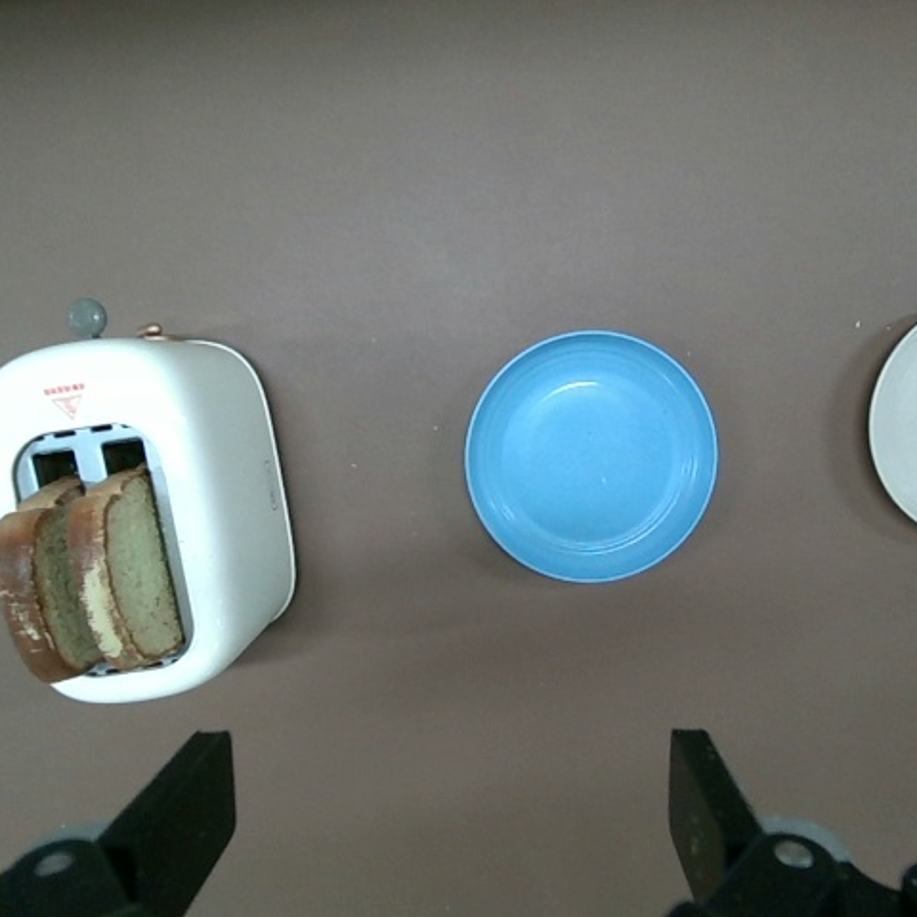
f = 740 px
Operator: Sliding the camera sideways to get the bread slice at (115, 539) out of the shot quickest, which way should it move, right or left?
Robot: right
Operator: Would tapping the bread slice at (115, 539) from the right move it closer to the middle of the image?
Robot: no
